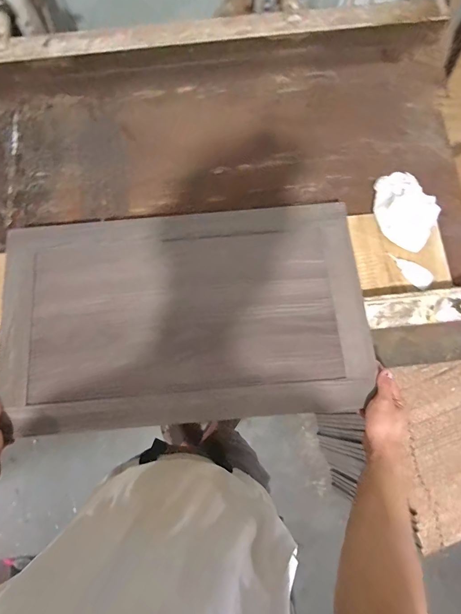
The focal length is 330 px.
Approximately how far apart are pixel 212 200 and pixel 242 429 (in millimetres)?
983

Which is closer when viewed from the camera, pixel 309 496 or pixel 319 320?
pixel 319 320

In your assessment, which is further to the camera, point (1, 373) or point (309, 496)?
point (309, 496)

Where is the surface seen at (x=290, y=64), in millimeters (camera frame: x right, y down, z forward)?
(135, -544, 761)

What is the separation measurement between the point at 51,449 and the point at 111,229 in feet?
3.69

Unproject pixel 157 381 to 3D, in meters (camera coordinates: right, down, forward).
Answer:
(-0.124, 0.127, 0.548)

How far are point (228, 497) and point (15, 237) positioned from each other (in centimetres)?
59.8

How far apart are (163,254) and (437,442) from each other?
74.4 centimetres

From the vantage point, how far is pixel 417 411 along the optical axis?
0.78 metres

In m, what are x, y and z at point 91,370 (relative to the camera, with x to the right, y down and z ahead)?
(-0.239, 0.110, 0.554)

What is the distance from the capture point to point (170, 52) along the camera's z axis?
0.75 metres

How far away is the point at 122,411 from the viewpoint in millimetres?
533

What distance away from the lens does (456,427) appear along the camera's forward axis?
2.548ft

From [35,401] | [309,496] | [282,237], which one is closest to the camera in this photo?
[35,401]

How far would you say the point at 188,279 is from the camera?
1.997 feet

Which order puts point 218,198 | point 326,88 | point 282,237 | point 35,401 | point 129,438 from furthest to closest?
point 129,438, point 326,88, point 218,198, point 282,237, point 35,401

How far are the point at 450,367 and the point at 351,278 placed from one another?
1.347ft

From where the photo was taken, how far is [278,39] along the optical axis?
73.2 cm

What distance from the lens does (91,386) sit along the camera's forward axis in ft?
1.79

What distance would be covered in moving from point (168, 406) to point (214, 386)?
82 mm

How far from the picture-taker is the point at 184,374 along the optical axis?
0.55m

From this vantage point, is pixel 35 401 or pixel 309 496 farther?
pixel 309 496

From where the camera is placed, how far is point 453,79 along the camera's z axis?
1.16 meters
